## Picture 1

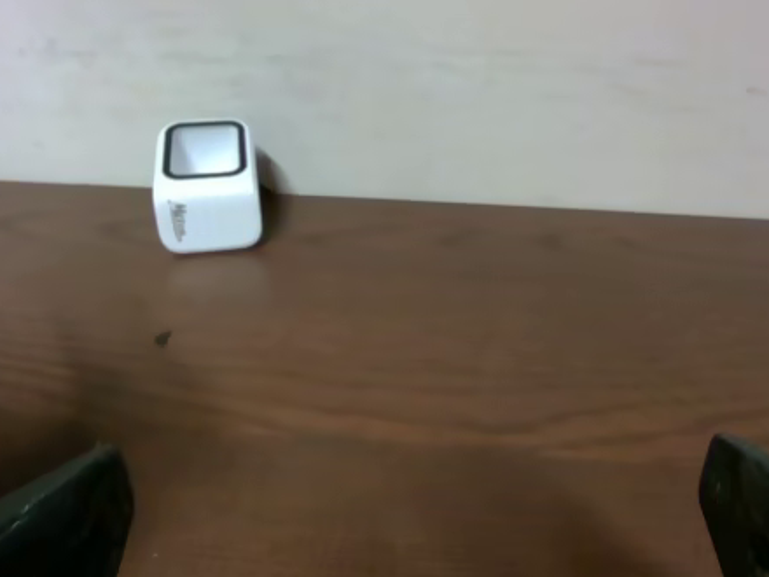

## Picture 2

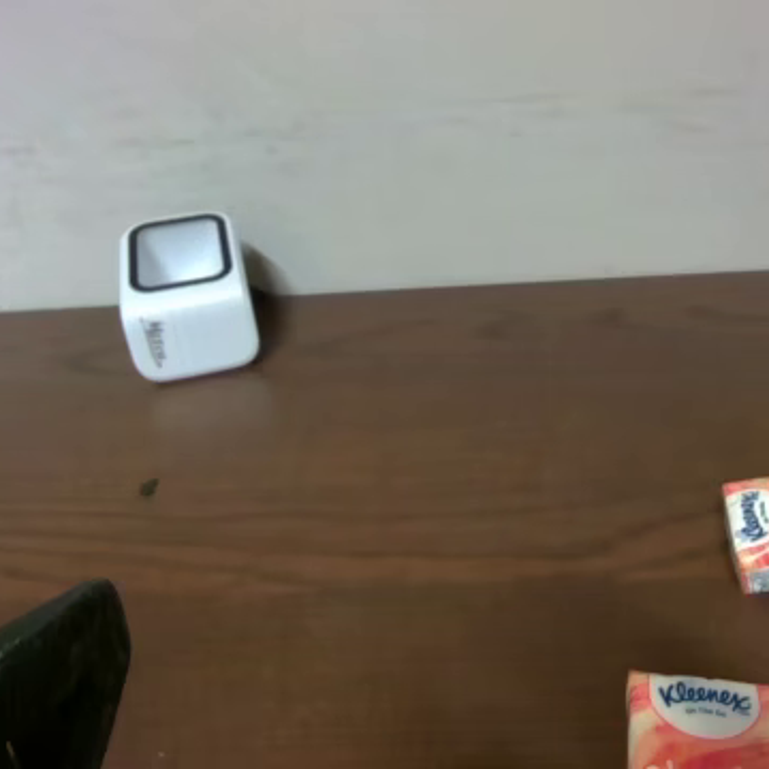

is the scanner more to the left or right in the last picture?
left
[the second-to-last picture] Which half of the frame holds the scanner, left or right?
left
